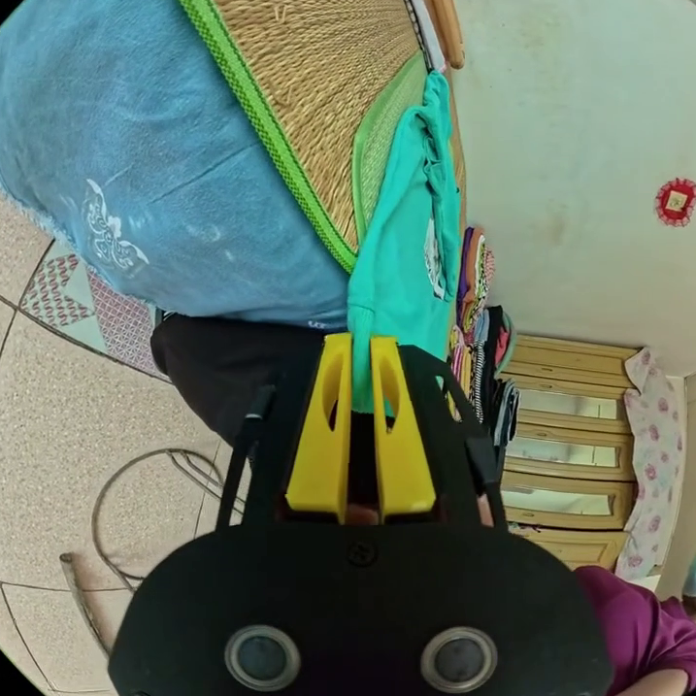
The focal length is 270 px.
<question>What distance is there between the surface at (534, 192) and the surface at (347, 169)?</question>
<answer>140.2cm</answer>
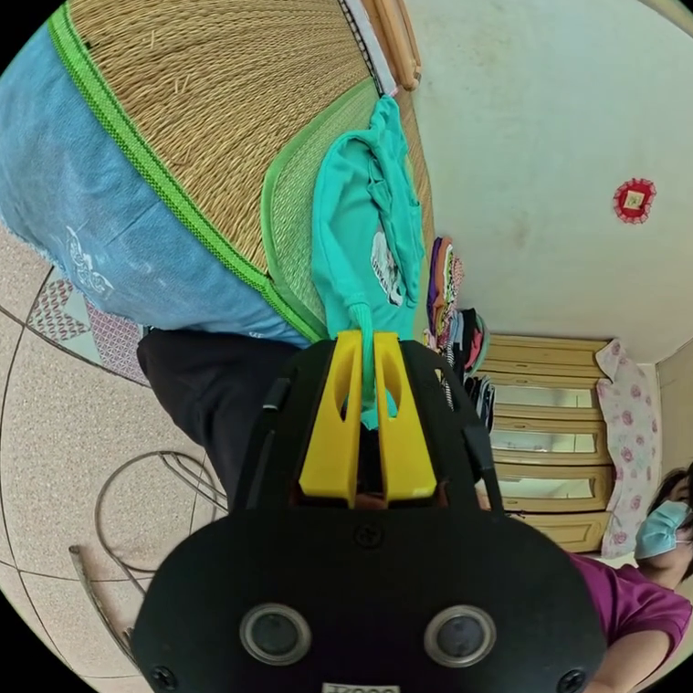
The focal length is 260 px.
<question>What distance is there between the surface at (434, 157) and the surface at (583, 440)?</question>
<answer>248.9cm</answer>
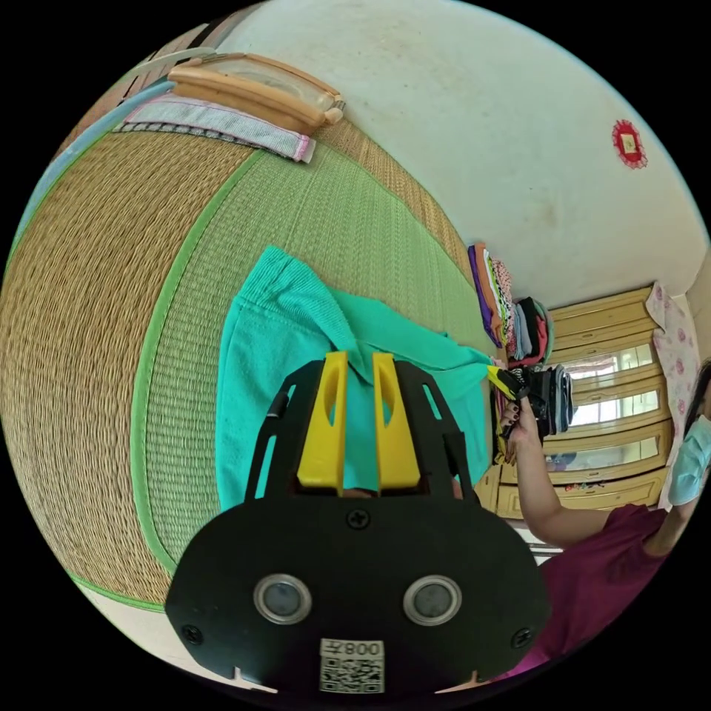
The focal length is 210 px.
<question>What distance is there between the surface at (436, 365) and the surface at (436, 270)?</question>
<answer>33.1cm</answer>
